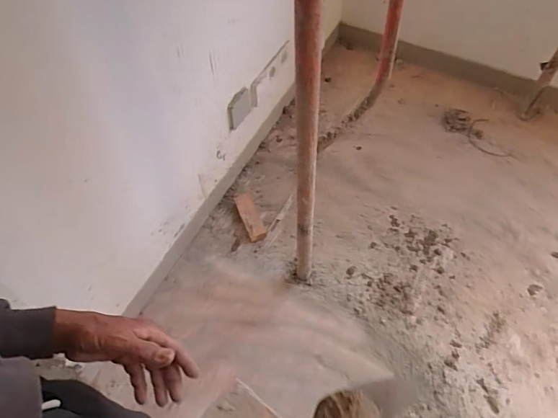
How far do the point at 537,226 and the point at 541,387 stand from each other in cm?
51.9

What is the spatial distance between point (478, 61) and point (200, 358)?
1476 millimetres

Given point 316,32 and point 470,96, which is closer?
point 316,32

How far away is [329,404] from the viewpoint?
19.89 inches

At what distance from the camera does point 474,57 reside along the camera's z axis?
1.641m

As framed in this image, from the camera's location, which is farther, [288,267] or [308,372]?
[288,267]

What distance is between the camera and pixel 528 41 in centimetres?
146.8

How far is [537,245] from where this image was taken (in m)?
1.357

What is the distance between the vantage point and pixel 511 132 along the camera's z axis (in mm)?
1580

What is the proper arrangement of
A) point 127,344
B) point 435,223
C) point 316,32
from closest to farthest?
point 127,344 < point 316,32 < point 435,223

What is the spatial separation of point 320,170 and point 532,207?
0.728m

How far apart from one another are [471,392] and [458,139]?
2.883 feet

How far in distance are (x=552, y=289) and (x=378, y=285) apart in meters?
0.524

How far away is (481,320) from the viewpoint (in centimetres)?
123.2

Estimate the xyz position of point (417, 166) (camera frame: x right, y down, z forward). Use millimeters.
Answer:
(500, -153, 1525)

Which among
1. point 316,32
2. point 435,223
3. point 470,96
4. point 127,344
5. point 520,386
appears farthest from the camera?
point 470,96

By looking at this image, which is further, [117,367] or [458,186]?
[458,186]

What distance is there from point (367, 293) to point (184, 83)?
2.612 feet

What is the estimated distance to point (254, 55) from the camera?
1228mm

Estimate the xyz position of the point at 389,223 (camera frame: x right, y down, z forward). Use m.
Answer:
(0.368, 0.047, 1.401)

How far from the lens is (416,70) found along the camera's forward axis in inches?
67.84

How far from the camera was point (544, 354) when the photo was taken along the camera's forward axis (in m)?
1.180

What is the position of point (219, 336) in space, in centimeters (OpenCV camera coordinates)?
(-17.2, 36.9, 122.1)
